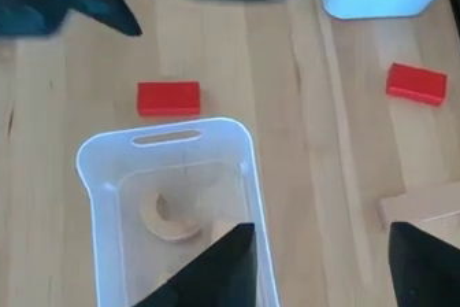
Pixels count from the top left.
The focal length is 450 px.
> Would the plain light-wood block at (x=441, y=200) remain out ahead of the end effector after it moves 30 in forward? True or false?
false
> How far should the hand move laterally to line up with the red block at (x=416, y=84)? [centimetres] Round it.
It comes to 13 cm right.
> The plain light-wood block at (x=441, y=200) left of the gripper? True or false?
false
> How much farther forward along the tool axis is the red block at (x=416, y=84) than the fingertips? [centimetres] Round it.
About 38 cm, forward only.
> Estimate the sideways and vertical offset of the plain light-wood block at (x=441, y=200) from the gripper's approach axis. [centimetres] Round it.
Move the gripper 14 cm right and 13 cm down.
